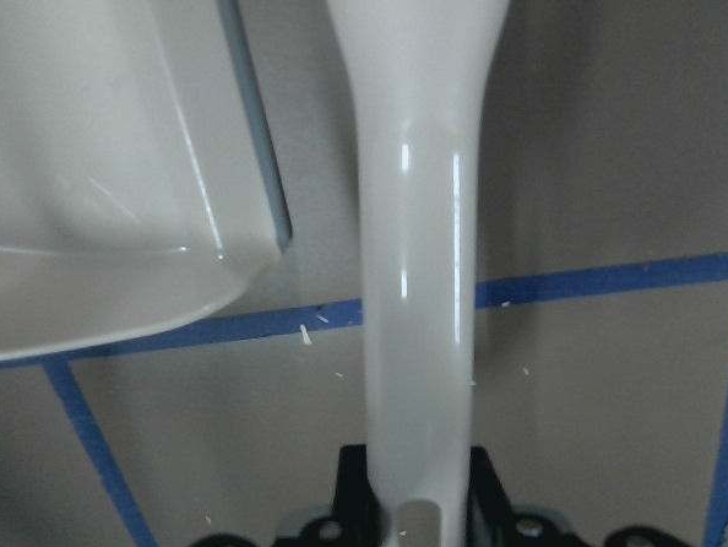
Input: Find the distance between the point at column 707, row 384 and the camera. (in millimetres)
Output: 196
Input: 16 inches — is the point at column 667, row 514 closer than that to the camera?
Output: yes
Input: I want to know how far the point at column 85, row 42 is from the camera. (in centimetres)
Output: 15.7
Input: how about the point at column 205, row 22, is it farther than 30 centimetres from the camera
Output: no
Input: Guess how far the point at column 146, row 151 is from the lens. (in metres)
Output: 0.170
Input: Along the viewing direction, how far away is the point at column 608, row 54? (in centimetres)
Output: 15.0
